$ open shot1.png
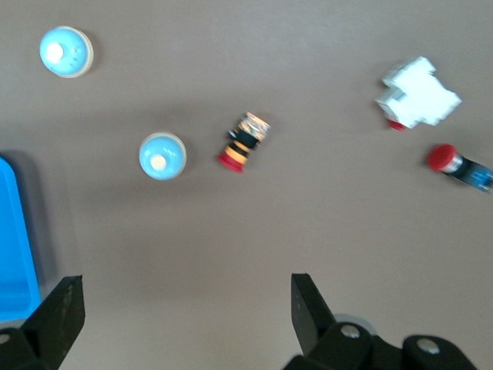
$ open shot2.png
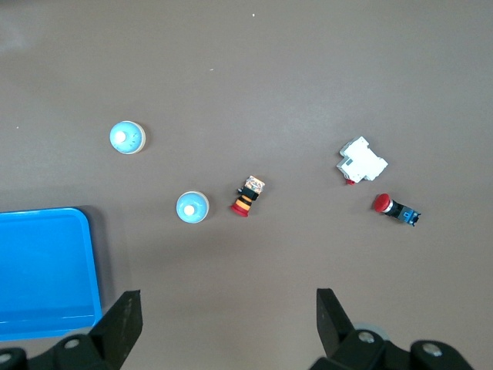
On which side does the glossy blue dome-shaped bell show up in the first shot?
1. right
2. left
2
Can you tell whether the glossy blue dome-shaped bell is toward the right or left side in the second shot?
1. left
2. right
1
